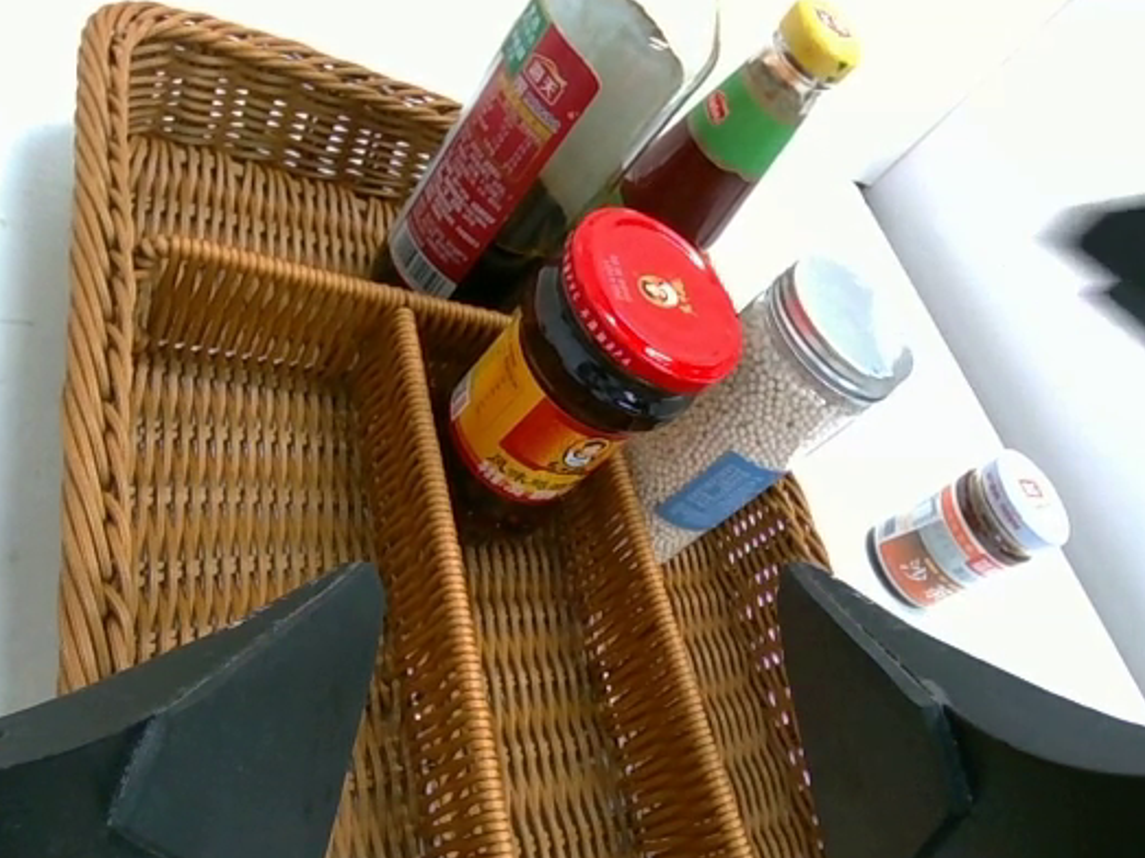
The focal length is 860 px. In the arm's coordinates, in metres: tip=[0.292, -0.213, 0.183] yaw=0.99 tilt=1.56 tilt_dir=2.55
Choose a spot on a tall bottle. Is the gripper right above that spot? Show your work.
Tall bottle: pixel (607, 49)
Going straight down, the gripper lands at: (283, 819)
Gap right in the picture ≈ 0.004 m
Gap up in the picture ≈ 0.204 m
Picture right, in the arm's axes = (cos(yaw), sin(yaw)) = (cos(0.99), sin(0.99)) = (0.549, 0.836)
Picture up, in the arm's axes = (-sin(yaw), cos(yaw)) = (-0.836, 0.549)
Move = gap right × picture right + gap up × picture up = 0.004 × (0.549, 0.836) + 0.204 × (-0.836, 0.549) = (-0.168, 0.115) m
Target = tip + move = (0.292, -0.213) + (-0.168, 0.115) = (0.124, -0.098) m
Distance to move = √((-0.168)² + 0.115²) = 0.204 m
Lined up (within 0.02 m)? 0.204 ≥ 0.02, so no
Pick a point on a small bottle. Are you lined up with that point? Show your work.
Small bottle: pixel (997, 517)
Going straight down, the gripper lands at: (283, 819)
Gap right in the picture ≈ 0.320 m
Gap up in the picture ≈ 0.197 m
Picture right, in the arm's axes = (cos(yaw), sin(yaw)) = (cos(0.99), sin(0.99)) = (0.549, 0.836)
Picture up, in the arm's axes = (-sin(yaw), cos(yaw)) = (-0.836, 0.549)
Move = gap right × picture right + gap up × picture up = 0.320 × (0.549, 0.836) + 0.197 × (-0.836, 0.549) = (0.011, 0.376) m
Target = tip + move = (0.292, -0.213) + (0.011, 0.376) = (0.303, 0.163) m
Distance to move = √(0.011² + 0.376²) = 0.376 m
Lined up (within 0.02 m)? 0.376 ≥ 0.02, so no
